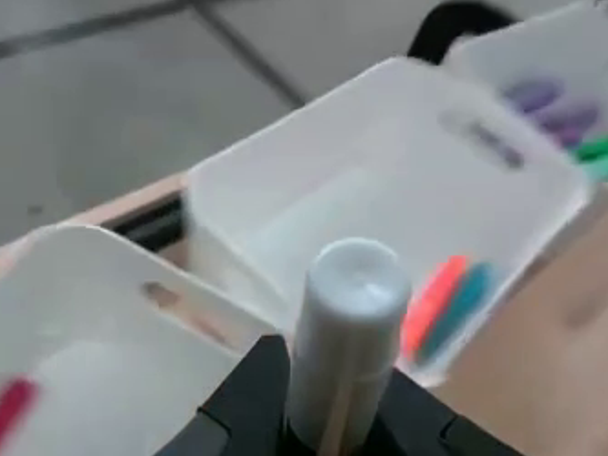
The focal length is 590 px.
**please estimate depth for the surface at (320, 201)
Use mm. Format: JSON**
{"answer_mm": 377}

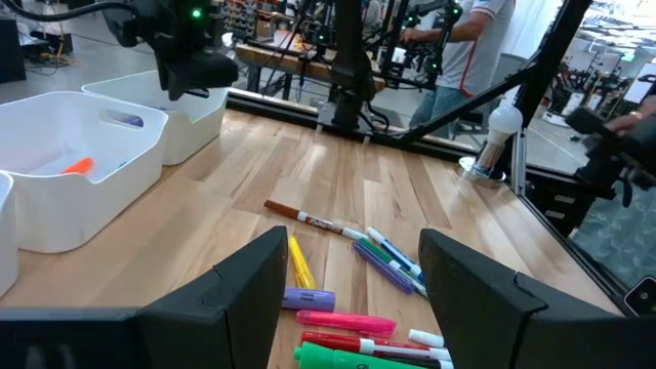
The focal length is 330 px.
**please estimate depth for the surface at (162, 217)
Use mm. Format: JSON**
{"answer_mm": 362}

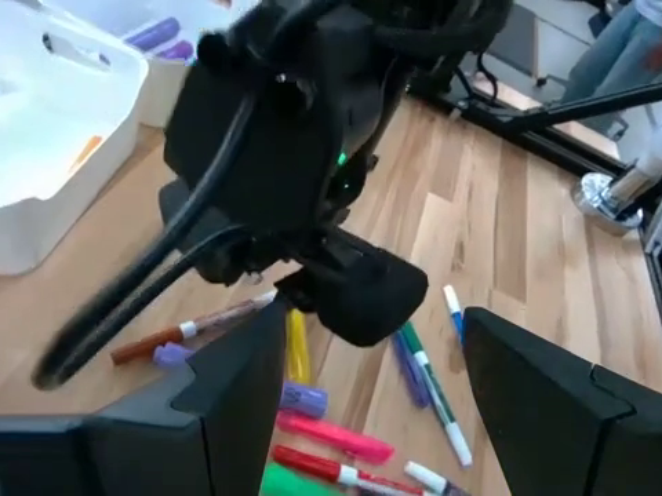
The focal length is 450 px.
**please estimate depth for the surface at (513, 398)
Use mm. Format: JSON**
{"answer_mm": 82}

